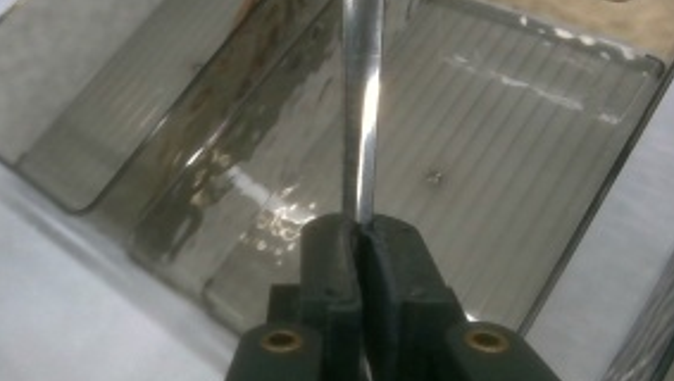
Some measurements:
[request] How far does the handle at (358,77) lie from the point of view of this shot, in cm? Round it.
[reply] Somewhere near 8 cm.
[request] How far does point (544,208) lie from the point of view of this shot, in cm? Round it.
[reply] Somewhere near 27 cm.
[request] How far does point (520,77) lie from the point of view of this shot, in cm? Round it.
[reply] Somewhere near 31 cm.
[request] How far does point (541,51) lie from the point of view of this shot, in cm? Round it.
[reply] Somewhere near 32 cm.
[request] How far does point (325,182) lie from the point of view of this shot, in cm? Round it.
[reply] Somewhere near 30 cm.
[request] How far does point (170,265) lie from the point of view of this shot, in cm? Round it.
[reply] Somewhere near 29 cm.
